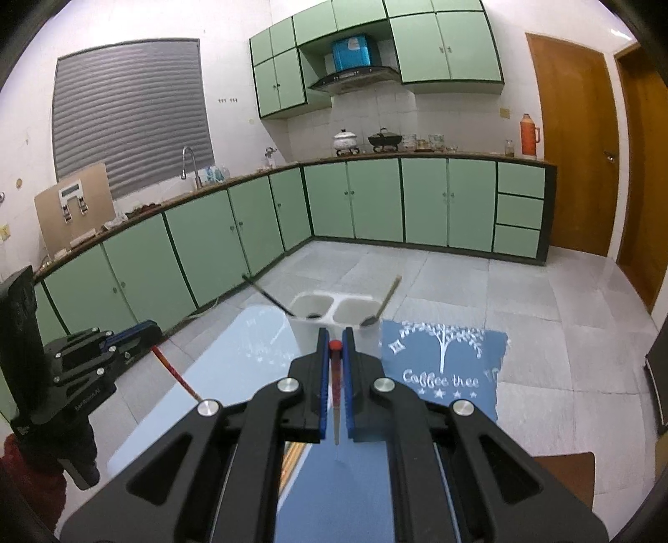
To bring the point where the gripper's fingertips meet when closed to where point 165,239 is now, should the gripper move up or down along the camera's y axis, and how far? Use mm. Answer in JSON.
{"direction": "up", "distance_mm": 239}

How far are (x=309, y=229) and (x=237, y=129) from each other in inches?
50.53

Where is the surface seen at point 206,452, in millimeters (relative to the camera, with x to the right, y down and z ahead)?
(-32, 44, 46)

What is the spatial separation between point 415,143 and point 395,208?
559 millimetres

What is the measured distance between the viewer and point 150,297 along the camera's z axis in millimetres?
1245

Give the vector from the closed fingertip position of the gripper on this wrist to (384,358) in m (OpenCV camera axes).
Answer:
(0.089, 0.120, 0.318)

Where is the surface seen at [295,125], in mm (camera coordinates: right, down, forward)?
(-466, -1725, 2608)

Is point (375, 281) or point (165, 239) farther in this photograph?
point (375, 281)

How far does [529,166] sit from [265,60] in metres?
2.608

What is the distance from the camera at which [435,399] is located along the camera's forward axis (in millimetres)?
348

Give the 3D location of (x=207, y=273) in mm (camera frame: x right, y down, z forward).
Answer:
(-868, 5, 1579)

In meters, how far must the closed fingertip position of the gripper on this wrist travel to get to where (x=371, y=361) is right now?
0.036

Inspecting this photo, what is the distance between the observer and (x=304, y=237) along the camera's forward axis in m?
2.441

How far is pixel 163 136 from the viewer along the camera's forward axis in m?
1.516

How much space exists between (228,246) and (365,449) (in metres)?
1.659

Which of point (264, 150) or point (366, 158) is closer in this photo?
point (366, 158)

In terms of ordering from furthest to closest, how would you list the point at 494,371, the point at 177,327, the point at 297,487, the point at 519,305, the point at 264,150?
1. the point at 264,150
2. the point at 177,327
3. the point at 519,305
4. the point at 494,371
5. the point at 297,487

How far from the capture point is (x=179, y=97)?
1504mm

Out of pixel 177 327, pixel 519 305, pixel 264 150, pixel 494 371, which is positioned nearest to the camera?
pixel 494 371

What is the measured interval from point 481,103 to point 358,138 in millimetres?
1287

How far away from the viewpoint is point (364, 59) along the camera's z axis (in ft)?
5.405

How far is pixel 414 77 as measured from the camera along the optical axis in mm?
1435

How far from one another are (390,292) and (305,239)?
2.206 m

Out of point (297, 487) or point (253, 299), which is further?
point (253, 299)

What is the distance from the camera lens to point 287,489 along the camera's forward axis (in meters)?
0.245

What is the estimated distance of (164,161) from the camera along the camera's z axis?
5.215ft

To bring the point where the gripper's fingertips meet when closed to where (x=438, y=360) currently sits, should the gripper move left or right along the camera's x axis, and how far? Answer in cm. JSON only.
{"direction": "right", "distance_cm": 18.4}
